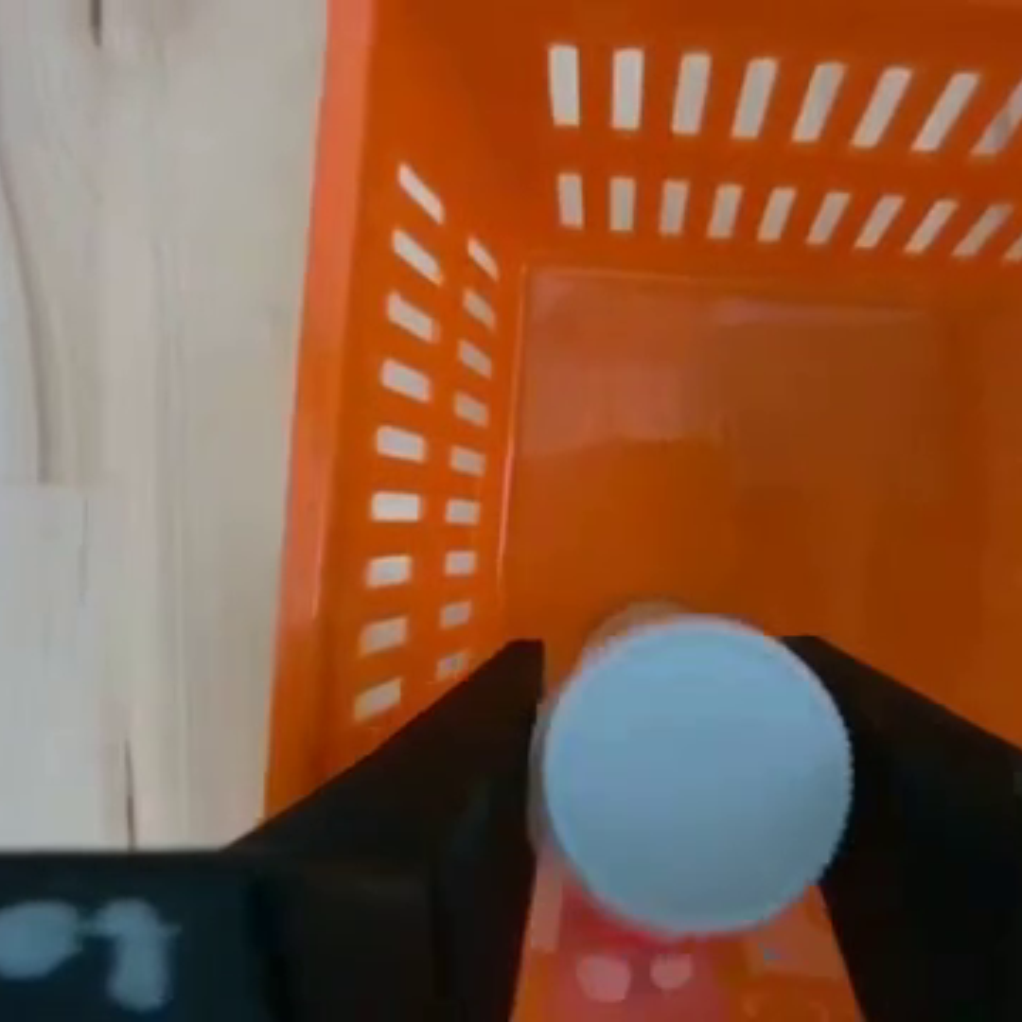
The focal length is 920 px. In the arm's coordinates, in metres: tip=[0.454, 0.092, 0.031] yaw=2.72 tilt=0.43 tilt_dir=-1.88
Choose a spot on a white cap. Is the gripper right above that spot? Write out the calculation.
White cap: pixel (691, 776)
Going straight down, the gripper lands at: (673, 680)
Gap right in the image ~ 0.000 m
Gap up in the image ~ -0.005 m
Image right, in the arm's axes = (cos(yaw), sin(yaw)) = (cos(2.72), sin(2.72)) = (-0.912, 0.409)
Image up, in the arm's axes = (-sin(yaw), cos(yaw)) = (-0.409, -0.912)
Move = gap right * image right + gap up * image up = 0.000 * (-0.912, 0.409) + (-0.005) * (-0.409, -0.912) = (0.002, 0.005) m
Target = tip + move = (0.454, 0.092) + (0.002, 0.005) = (0.456, 0.097) m
Length of the move = sqrt(0.002**2 + 0.005**2) = 0.005 m
Lined up (within 0.02 m)? 0.005 < 0.02, so yes
